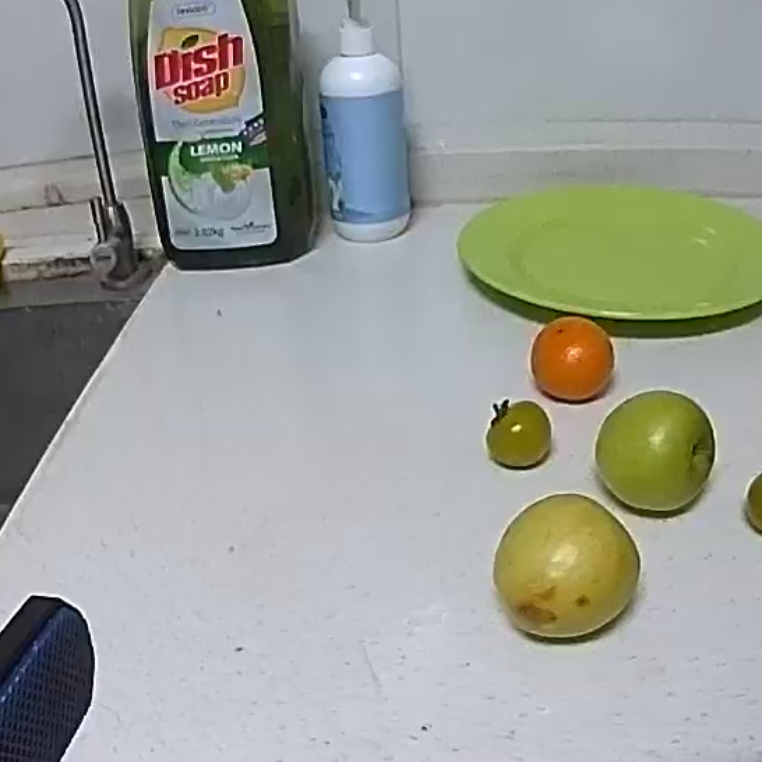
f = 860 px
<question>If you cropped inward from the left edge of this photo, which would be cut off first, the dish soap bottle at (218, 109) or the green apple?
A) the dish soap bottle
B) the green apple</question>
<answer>A) the dish soap bottle</answer>
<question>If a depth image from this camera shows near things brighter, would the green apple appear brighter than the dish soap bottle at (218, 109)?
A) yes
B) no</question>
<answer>A) yes</answer>
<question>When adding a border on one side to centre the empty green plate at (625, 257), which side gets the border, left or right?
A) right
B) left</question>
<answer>A) right</answer>
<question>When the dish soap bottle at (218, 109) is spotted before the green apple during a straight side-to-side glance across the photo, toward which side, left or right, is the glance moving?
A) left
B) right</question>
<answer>B) right</answer>
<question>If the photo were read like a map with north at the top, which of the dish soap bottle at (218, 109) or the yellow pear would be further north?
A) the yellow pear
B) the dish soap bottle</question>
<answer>B) the dish soap bottle</answer>
